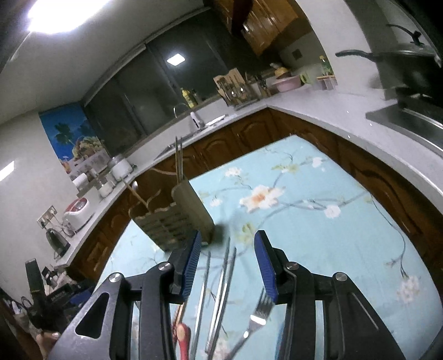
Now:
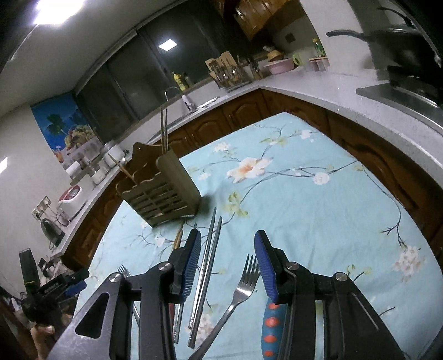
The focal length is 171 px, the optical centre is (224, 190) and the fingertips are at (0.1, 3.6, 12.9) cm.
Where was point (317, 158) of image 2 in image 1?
[329, 189]
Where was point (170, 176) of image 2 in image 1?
[185, 206]
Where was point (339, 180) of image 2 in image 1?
[349, 213]
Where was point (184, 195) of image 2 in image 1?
[198, 224]
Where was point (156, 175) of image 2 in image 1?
[172, 206]
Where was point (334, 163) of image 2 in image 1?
[345, 194]
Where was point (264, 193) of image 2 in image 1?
[278, 226]
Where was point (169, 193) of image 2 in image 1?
[183, 222]
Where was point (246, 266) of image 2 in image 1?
[261, 298]
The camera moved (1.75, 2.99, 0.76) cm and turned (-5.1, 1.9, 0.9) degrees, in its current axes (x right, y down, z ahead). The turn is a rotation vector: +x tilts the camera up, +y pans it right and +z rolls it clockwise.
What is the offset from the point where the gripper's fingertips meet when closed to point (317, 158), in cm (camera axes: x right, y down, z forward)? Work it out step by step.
Match in image 1: (329, 189)
Lens distortion: too large to triangulate
Depth by eye ≈ 29.2 cm
Right of the camera ≈ 17.9 cm
Down from the camera ≈ -6.1 cm
From the fingertips = (right, down, depth) - fingertips = (17.9, -6.1, 29.2) - (0.1, 3.6, 12.9) = (17.8, -9.7, 16.3) cm
If I closed now, would that point be between the fingertips? no
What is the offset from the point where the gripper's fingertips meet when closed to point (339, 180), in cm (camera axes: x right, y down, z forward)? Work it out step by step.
Match in image 1: (349, 213)
Lens distortion: too large to triangulate
Depth by eye ≈ 22.9 cm
Right of the camera ≈ 18.4 cm
Down from the camera ≈ -1.6 cm
From the fingertips = (right, down, depth) - fingertips = (18.4, -1.6, 22.9) - (0.1, 3.6, 12.9) = (18.3, -5.2, 10.0) cm
If I closed now, would that point be between the fingertips? no
